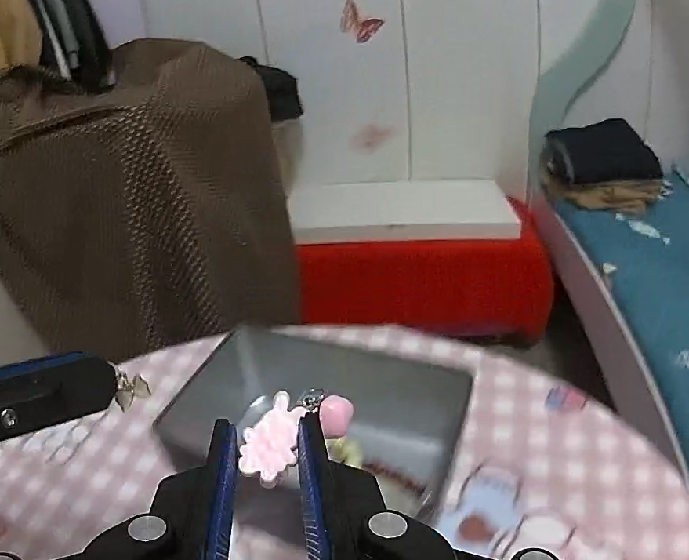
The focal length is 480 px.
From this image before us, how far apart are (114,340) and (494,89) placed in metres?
1.228

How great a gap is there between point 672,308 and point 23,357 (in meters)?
1.391

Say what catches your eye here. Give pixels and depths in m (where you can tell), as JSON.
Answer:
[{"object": "round pink bead", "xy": [336, 411]}, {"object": "pale pink charm", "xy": [270, 446], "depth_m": 0.123}]

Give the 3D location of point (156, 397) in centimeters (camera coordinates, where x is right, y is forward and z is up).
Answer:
(-13.8, 33.3, -8.6)

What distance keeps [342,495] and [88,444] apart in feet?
0.930

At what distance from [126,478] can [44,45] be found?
3.752ft

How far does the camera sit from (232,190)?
916mm

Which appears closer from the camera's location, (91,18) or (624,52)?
(91,18)

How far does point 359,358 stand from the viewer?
0.267 m

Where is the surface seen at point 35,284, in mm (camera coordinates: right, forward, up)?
(-641, 869, 1)

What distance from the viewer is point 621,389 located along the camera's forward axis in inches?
32.32

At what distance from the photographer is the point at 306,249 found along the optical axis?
1.252 meters

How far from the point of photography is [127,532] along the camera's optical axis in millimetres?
68

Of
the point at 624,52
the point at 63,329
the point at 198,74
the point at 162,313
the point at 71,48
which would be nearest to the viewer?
the point at 162,313

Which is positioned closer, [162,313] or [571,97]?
[162,313]

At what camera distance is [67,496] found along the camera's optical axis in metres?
0.254

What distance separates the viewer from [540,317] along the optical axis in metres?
1.312

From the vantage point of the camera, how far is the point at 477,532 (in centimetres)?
23.1
